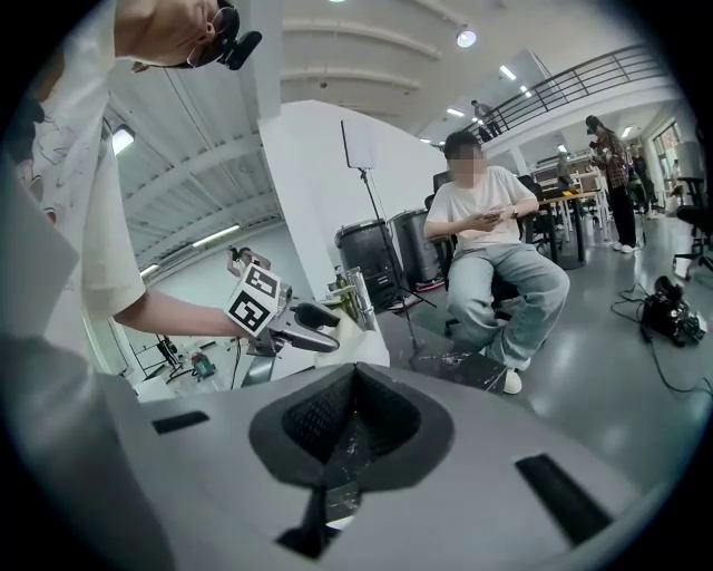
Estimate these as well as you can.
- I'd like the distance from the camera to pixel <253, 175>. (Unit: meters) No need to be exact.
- roughly 2.31 m
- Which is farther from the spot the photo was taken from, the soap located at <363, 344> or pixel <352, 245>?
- pixel <352, 245>
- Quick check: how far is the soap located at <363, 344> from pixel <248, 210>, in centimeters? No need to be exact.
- roughly 418 cm
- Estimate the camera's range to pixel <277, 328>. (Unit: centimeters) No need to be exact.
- roughly 24 cm
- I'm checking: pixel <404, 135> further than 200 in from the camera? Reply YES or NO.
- NO
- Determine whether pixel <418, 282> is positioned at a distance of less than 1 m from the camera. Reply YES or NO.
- NO
